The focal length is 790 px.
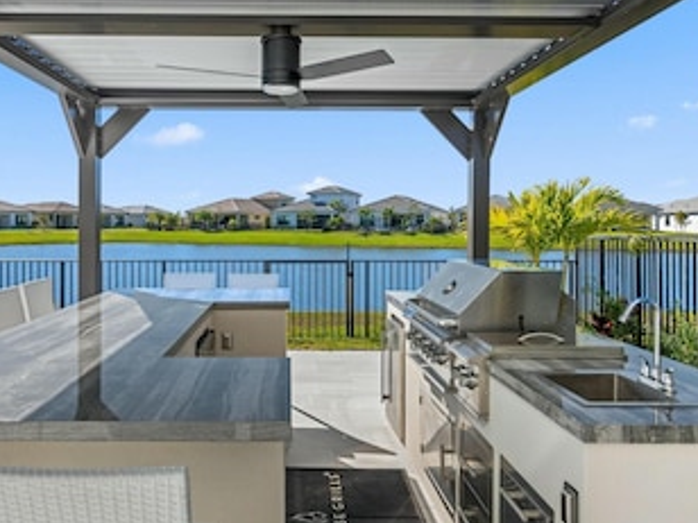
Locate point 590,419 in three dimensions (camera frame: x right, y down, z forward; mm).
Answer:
(585, 385, 2015)

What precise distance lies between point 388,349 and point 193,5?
258 centimetres

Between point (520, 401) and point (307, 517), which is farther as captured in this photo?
point (307, 517)

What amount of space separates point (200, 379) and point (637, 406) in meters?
1.22

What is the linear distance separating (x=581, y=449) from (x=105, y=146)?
520cm

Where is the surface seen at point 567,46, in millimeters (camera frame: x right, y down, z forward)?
(1217, -1211, 4508)

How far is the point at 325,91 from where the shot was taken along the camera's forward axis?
20.0 feet

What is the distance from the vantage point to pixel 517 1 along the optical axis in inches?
153

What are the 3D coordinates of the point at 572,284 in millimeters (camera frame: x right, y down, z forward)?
(1956, 191, 7215)

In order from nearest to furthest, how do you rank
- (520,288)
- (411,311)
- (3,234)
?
(520,288), (411,311), (3,234)

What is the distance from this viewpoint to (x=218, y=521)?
2.28 metres

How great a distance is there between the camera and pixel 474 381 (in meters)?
2.92

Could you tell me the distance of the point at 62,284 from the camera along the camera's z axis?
942 cm

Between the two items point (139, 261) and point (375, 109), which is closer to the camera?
point (375, 109)

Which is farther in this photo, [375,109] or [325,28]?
[375,109]

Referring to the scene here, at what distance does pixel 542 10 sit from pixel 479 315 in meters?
1.68

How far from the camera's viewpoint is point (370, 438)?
5.19m

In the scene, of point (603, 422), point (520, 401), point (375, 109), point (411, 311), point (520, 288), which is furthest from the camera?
point (375, 109)

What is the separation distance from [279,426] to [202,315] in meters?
2.14

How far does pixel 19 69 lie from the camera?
16.0ft

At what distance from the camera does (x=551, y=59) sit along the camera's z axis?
4.82 meters

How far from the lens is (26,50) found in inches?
186

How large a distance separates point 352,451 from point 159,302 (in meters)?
1.48
